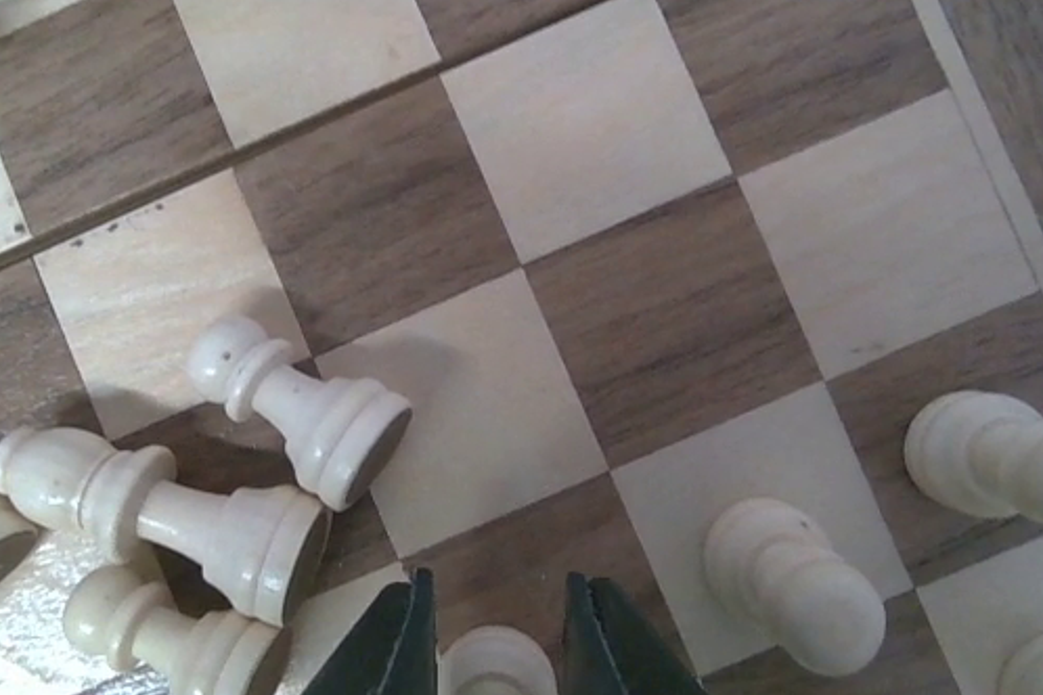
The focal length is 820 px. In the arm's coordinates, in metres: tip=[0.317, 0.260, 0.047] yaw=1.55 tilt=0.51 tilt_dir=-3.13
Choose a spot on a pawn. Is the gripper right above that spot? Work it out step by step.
Pawn: pixel (773, 568)
Where the gripper would land: (499, 624)
Error right in the image ≈ 0.031 m
Error up in the image ≈ 0.008 m
Image right, in the arm's axes = (cos(yaw), sin(yaw)) = (cos(1.55), sin(1.55)) = (0.021, 1.000)
Image up, in the arm's axes = (-sin(yaw), cos(yaw)) = (-1.000, 0.021)
Move = error right * image right + error up * image up = 0.031 * (0.021, 1.000) + 0.008 * (-1.000, 0.021) = (-0.007, 0.031) m
Goal = tip + move = (0.317, 0.260) + (-0.007, 0.031) = (0.310, 0.291) m
Distance to move = sqrt((-0.007)^2 + 0.031^2) = 0.032 m
Lined up (within 0.02 m)? 0.032 >= 0.02, so no
